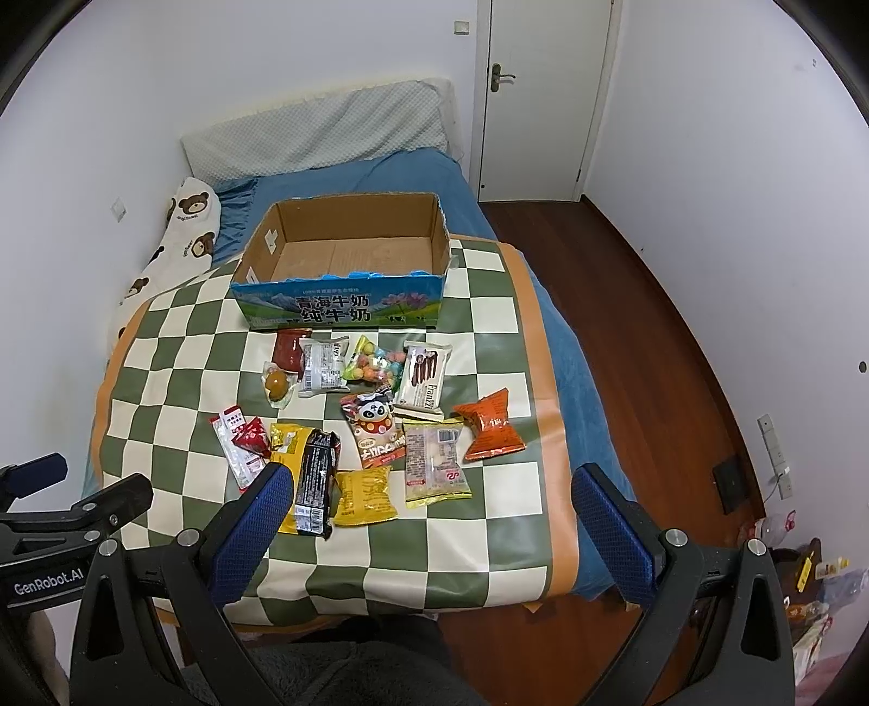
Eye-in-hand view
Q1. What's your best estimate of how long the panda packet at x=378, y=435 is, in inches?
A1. 4.5 inches

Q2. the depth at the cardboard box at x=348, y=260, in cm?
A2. 63.5 centimetres

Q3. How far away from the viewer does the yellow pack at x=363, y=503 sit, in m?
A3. 0.428 metres

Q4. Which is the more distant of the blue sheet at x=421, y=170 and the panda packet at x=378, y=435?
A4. the blue sheet

